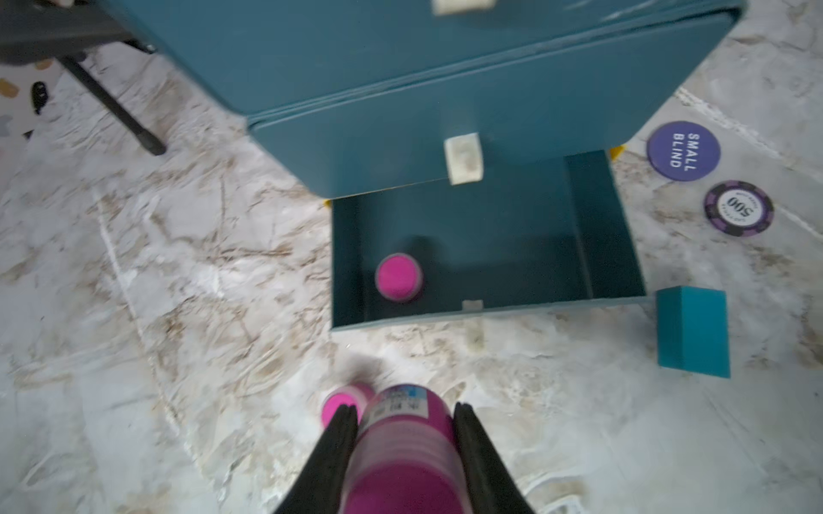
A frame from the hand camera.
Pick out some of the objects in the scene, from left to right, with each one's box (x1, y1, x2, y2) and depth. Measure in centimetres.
black metal stand: [57, 56, 167, 155]; 32.2 cm
blue drawer cabinet: [103, 0, 744, 329]; 13.6 cm
pink cylinder: [321, 383, 375, 428]; 21.6 cm
pink cylinder: [341, 385, 472, 514]; 7.0 cm
purple poker chip: [647, 121, 721, 182]; 22.8 cm
teal block: [656, 286, 730, 378]; 18.1 cm
purple poker chip: [704, 180, 775, 236]; 21.2 cm

